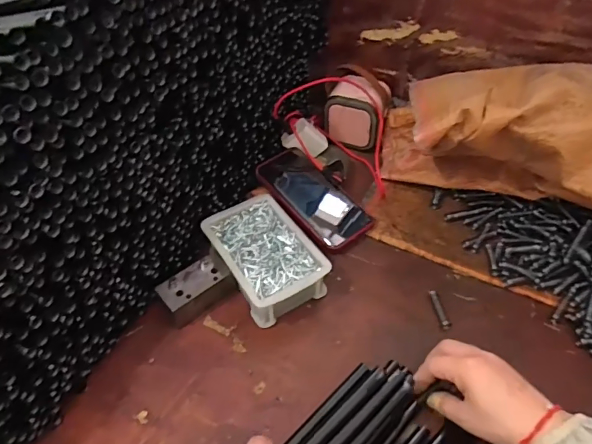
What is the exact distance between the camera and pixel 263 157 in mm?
636

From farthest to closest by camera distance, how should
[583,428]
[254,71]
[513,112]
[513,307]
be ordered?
[254,71] → [513,307] → [513,112] → [583,428]

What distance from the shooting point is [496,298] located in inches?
20.26

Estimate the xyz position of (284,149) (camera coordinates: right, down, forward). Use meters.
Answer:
(-0.016, -0.105, 0.654)

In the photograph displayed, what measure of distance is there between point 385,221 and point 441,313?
0.145m

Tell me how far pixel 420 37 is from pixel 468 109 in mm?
225

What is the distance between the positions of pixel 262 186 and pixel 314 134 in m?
0.110

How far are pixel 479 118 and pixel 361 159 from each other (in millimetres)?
246

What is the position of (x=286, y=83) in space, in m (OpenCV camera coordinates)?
(-0.013, -0.199, 0.643)

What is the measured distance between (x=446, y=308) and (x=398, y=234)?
0.117m

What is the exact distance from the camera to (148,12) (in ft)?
1.372

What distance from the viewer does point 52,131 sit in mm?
371

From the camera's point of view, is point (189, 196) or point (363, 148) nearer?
point (189, 196)

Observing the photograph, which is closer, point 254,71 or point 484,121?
point 484,121

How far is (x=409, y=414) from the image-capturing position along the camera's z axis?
0.426m

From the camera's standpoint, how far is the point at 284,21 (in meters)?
0.594

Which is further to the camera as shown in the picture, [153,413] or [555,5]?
[555,5]

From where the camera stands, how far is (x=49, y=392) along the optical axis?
16.49 inches

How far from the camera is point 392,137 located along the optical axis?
2.236 feet

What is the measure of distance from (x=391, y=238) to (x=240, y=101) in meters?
0.259

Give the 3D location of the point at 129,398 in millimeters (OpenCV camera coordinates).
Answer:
(-165, 175, 451)

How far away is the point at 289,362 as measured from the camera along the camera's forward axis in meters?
0.473

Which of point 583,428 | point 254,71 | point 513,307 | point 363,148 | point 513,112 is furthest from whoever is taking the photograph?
point 363,148
